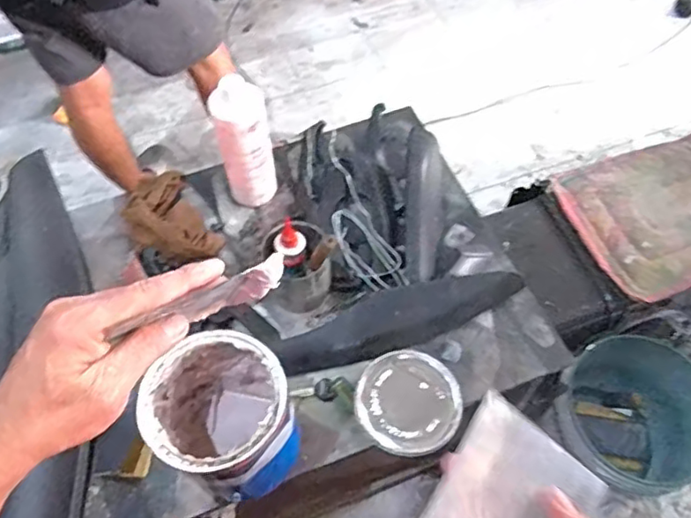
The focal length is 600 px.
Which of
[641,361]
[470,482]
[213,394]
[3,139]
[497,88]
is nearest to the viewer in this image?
[470,482]

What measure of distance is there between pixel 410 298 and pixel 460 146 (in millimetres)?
1401

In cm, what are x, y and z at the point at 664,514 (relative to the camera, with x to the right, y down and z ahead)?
(79.8, 63.9, 151.3)

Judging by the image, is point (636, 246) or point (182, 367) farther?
point (636, 246)

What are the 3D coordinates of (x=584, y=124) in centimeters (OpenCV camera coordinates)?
(93.5, -52.5, 236.0)

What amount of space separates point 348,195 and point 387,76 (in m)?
1.464

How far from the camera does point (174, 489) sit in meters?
0.833

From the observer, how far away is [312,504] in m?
1.325

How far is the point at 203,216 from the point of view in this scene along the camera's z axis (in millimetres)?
1088

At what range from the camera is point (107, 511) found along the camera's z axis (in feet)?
2.702

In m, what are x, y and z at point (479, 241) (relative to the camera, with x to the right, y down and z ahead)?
(0.244, -0.031, 1.105)

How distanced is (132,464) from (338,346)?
1.095 ft

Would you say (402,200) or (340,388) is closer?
(340,388)

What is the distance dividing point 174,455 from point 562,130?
2080 mm

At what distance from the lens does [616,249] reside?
1381 millimetres

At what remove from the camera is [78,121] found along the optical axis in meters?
1.484

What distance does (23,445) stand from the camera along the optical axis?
0.337 metres

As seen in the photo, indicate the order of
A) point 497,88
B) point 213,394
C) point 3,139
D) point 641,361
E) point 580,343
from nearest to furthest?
point 213,394, point 580,343, point 641,361, point 3,139, point 497,88

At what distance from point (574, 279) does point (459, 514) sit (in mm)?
1055

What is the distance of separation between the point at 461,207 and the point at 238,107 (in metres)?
0.458

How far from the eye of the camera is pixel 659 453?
1458 mm

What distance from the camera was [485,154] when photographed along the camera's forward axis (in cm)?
221.4

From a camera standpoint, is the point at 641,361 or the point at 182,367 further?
the point at 641,361
